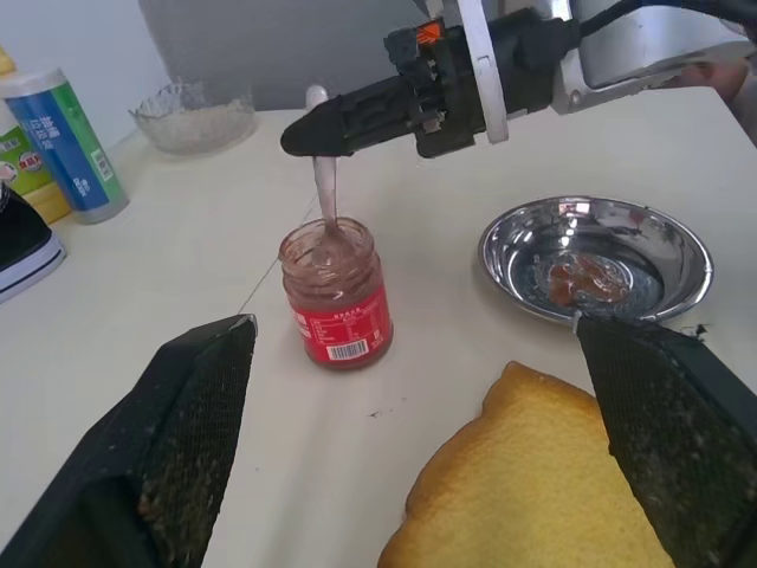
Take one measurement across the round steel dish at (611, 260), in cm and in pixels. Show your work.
Real span ~ 13.2 cm
Endpoints: (479, 260), (712, 260)
Span in pixels = 712 - 479 = 233 px
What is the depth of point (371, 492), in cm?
21.7
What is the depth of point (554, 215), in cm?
32.9
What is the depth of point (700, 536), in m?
0.06
